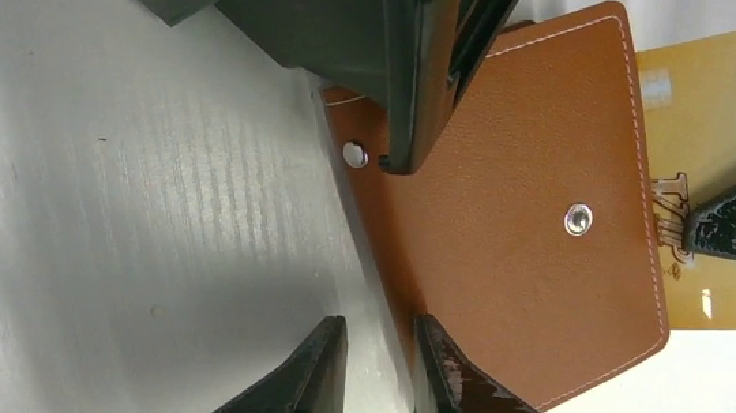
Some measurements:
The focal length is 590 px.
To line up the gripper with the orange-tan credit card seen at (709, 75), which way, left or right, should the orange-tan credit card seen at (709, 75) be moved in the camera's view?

Left.

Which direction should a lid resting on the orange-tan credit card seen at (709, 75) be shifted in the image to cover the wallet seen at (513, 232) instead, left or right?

Left.

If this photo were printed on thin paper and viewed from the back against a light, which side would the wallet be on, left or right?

Left.

